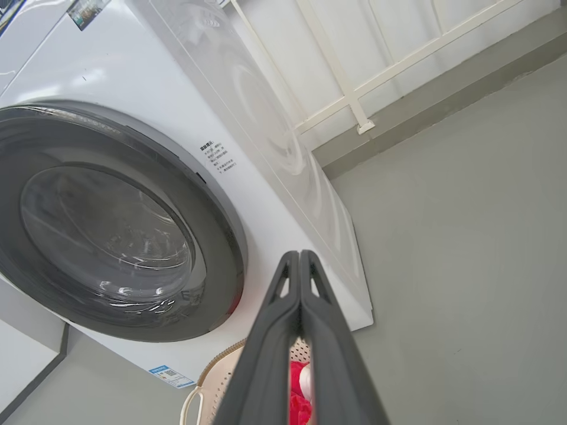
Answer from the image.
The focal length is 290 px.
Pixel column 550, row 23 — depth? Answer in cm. About 104.4 centimeters from the camera.
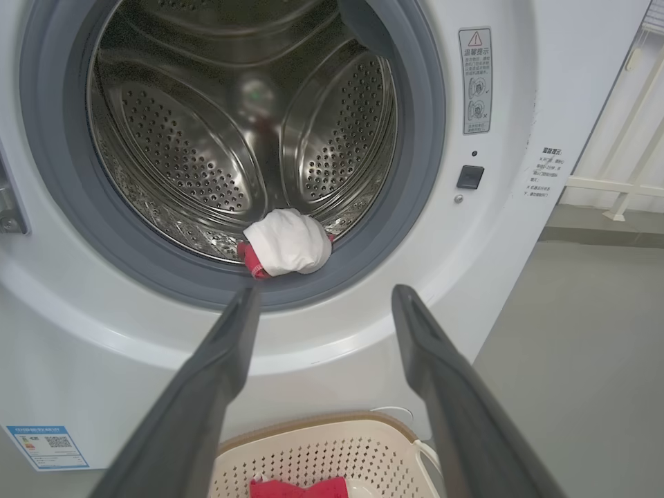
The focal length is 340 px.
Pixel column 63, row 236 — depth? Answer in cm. About 27.9 centimeters from the camera.
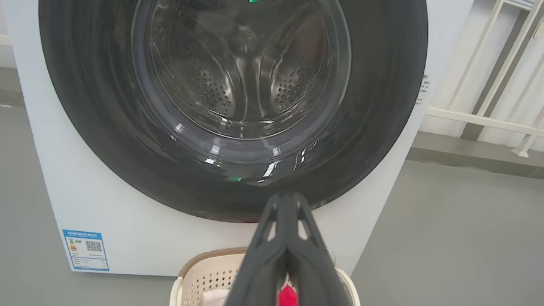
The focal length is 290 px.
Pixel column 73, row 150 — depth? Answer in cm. About 45.0 centimeters from the camera.
